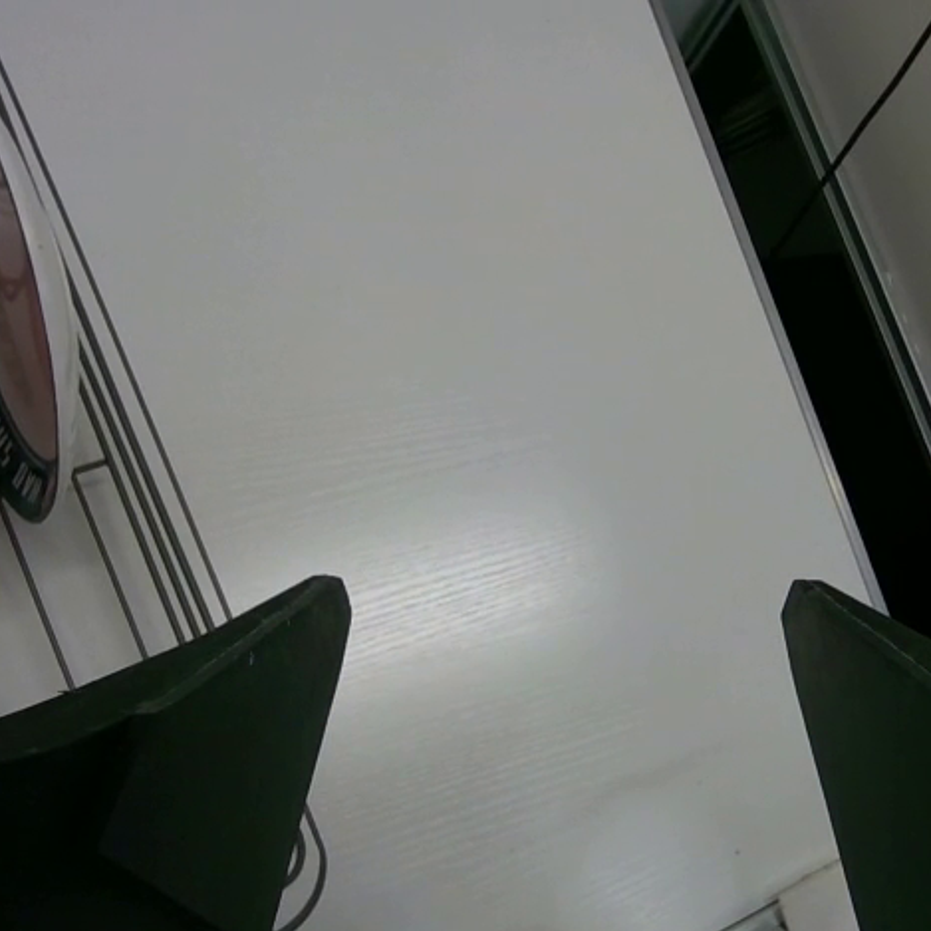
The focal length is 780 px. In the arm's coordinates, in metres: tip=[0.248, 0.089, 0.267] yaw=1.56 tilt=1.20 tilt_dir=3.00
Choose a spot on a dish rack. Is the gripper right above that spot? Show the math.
Dish rack: at (74, 596)
Going straight down, the gripper lands at: (387, 694)
Gap right in the picture ≈ -0.149 m
Gap up in the picture ≈ 0.042 m
Picture right, in the arm's axes = (cos(yaw), sin(yaw)) = (cos(1.56), sin(1.56)) = (0.011, 1.000)
Picture up, in the arm's axes = (-sin(yaw), cos(yaw)) = (-1.000, 0.011)
Move = gap right × picture right + gap up × picture up = -0.149 × (0.011, 1.000) + 0.042 × (-1.000, 0.011) = (-0.044, -0.149) m
Target = tip + move = (0.248, 0.089) + (-0.044, -0.149) = (0.204, -0.060) m
Length of the move = √((-0.044)² + (-0.149)²) = 0.155 m
Lined up (within 0.02 m)? 0.155 ≥ 0.02, so no
